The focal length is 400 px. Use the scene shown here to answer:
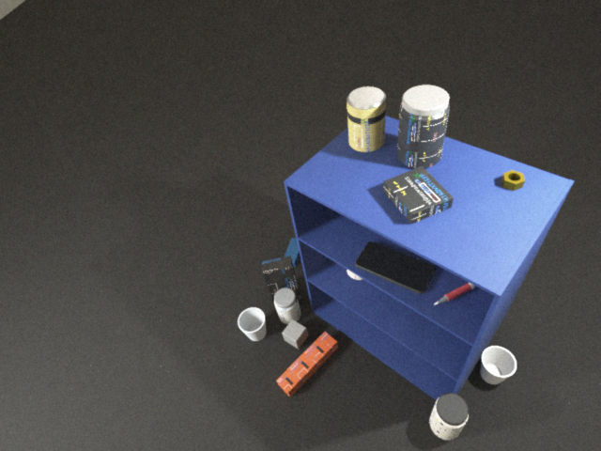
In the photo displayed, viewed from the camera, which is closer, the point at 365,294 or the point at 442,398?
the point at 442,398

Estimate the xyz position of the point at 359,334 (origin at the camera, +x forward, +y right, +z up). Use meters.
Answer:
(1.116, 0.163, -0.304)

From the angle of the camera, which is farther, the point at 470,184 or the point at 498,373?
the point at 498,373

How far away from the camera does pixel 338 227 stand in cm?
92.9

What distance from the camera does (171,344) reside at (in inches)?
46.50

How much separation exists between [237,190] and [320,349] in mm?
759

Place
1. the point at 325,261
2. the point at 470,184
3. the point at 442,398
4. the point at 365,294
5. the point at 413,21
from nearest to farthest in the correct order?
1. the point at 470,184
2. the point at 442,398
3. the point at 365,294
4. the point at 325,261
5. the point at 413,21

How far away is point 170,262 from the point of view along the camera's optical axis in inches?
54.61

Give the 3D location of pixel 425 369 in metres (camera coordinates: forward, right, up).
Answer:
(1.030, 0.322, -0.370)

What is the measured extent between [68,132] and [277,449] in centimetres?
185.6

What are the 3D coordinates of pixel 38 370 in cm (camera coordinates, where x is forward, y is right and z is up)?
(118.2, -77.0, -42.7)

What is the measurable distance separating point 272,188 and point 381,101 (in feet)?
2.828

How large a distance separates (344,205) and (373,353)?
0.522 meters

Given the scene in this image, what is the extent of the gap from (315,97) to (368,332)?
124.9 cm

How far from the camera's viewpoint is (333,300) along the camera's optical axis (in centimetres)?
119.8

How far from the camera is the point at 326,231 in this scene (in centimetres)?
92.6

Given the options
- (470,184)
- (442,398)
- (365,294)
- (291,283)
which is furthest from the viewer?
(291,283)

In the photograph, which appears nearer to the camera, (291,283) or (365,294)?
(365,294)

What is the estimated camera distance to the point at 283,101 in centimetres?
196.4

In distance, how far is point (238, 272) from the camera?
4.328ft

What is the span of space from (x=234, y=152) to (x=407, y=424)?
1242 millimetres

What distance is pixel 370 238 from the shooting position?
35.30 inches

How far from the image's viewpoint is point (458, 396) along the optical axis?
868 mm
